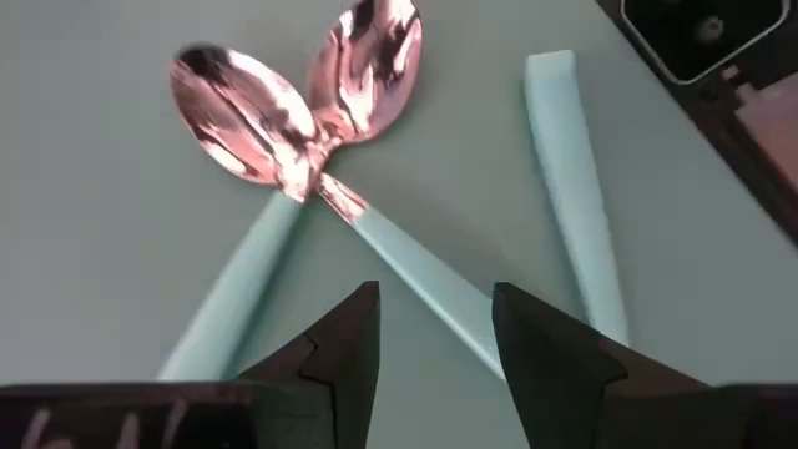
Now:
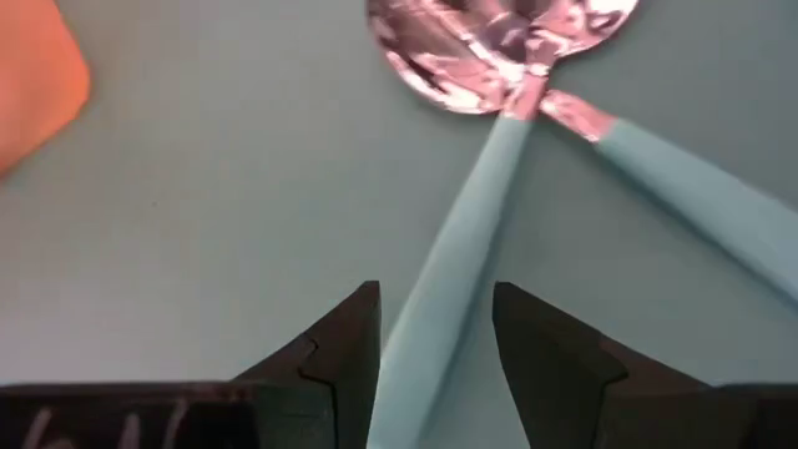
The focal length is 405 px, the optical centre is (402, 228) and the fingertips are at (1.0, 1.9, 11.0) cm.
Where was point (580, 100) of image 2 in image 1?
[345, 187]
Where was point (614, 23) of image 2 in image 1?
[382, 123]
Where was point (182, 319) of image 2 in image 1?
out of view
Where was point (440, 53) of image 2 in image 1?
[225, 127]
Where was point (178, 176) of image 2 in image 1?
out of view
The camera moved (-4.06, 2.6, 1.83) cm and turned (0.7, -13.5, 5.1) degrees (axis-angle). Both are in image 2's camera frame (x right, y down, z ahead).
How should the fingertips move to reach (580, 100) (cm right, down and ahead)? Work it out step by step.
In image 1: (345, 187)
Lens distortion: small
Without the rotation = (345, 187) rotated by (-0.7, 13.5, -5.1) degrees = (438, 193)
Disparity in x = 438 - 580 = -142 px
Pixels from centre = 438 - 402 = 36 px
Depth = (focal length × move right - pixels from centre × move ahead) / disparity = (405 × (-4.06) - 36 × 1.83) / (-142) = (-1644.3 - 65.88) / (-142) = -1710.18 / (-142) = 12.0 cm
Right of the camera = (x - centre x) × depth / focal length = (580 - 402) × 12.0 / 405 = 5.3 cm
Down from the camera = (y - centre y) × depth / focal length = (100 - 228) × 12.0 / 405 = -3.8 cm
From the fingertips = (right, down, depth) - fingertips = (5.3, -3.8, 12.0) - (1.0, 1.9, 11.0) = (4.3, -5.7, 1.0) cm
Would the fingertips close on that exact spot? no
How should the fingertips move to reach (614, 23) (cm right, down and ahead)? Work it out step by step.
In image 1: (382, 123)
Lens distortion: small
Without the rotation = (382, 123) rotated by (-0.7, 13.5, -5.1) degrees = (469, 125)
Disparity in x = 469 - 614 = -145 px
Pixels from centre = 469 - 402 = 67 px
Depth = (focal length × move right - pixels from centre × move ahead) / disparity = (405 × (-4.06) - 67 × 1.83) / (-145) = (-1644.3 - 122.61) / (-145) = -1766.91 / (-145) = 12.2 cm
Right of the camera = (x - centre x) × depth / focal length = (614 - 402) × 12.2 / 405 = 6.4 cm
Down from the camera = (y - centre y) × depth / focal length = (23 - 228) × 12.2 / 405 = -6.2 cm
From the fingertips = (right, down, depth) - fingertips = (6.4, -6.2, 12.2) - (1.0, 1.9, 11.0) = (5.4, -8.1, 1.2) cm
Would the fingertips close on that exact spot? no
